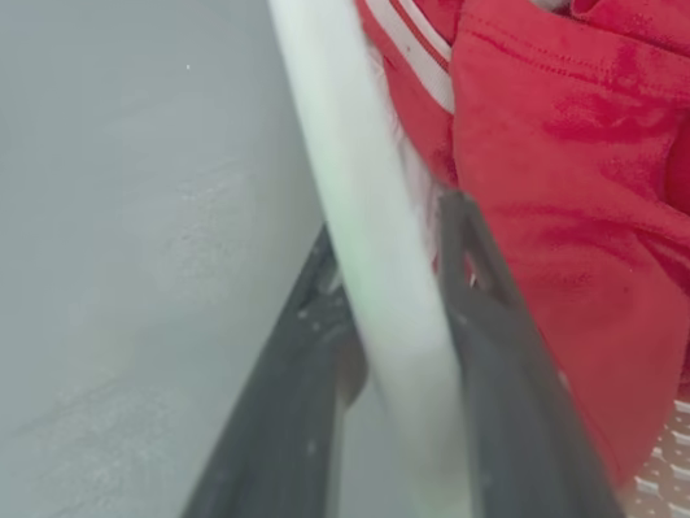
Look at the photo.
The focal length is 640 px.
Input: From where this photo was taken, how far away is the surface at <217, 270>?
Output: 24.5 cm
Input: does the camera sit more than 50 cm from the surface at <686, 384>
Output: no
Input: Which of the surface at <623, 410> or the surface at <142, 401> is the shorter distance from the camera?
Output: the surface at <623, 410>
Input: Is the surface at <680, 482> out past 10 cm from the camera?
Output: yes
Input: Could you estimate how far the surface at <493, 26> is from the camera?
Output: 18.5 cm
Input: Find the distance between the surface at <678, 416> and the camera.
Output: 20.7 cm
Input: What is the true 3D distance from the surface at <680, 482> to the surface at <217, 270>?
Output: 16.9 cm
